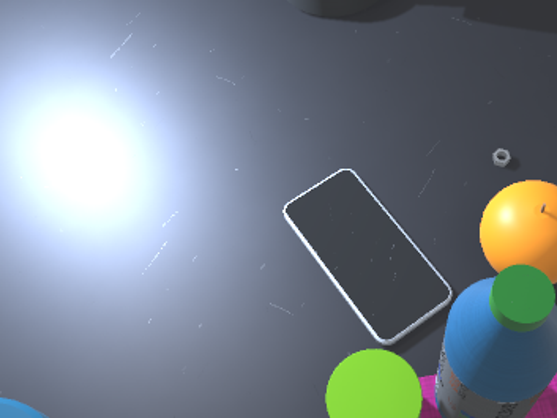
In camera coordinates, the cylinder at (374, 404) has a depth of 48.0 cm.
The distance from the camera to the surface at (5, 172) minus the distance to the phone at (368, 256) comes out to 9.3 cm.
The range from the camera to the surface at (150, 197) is 63.6 cm.
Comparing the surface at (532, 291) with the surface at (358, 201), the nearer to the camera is the surface at (532, 291).
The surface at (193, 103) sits 67.6 cm from the camera.
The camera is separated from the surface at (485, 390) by 39.2 cm.
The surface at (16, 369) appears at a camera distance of 58.2 cm.
